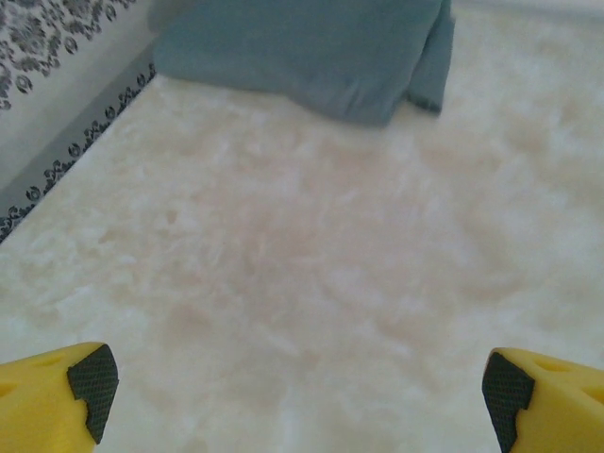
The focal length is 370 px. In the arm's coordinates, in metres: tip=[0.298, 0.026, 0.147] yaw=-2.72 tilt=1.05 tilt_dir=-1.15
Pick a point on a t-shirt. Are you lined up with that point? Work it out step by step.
T-shirt: at (311, 48)
Going straight down, the gripper lands at: (296, 425)
Gap right in the picture ≈ 0.013 m
Gap up in the picture ≈ 0.307 m
Picture right, in the arm's axes = (cos(yaw), sin(yaw)) = (cos(-2.72), sin(-2.72)) = (-0.912, -0.409)
Picture up, in the arm's axes = (-sin(yaw), cos(yaw)) = (0.409, -0.912)
Move = gap right × picture right + gap up × picture up = 0.013 × (-0.912, -0.409) + 0.307 × (0.409, -0.912) = (0.114, -0.285) m
New position = tip + move = (0.298, 0.026) + (0.114, -0.285) = (0.412, -0.259) m
Distance to move = √(0.114² + (-0.285)²) = 0.307 m
Lined up (within 0.02 m)? 0.307 ≥ 0.02, so no
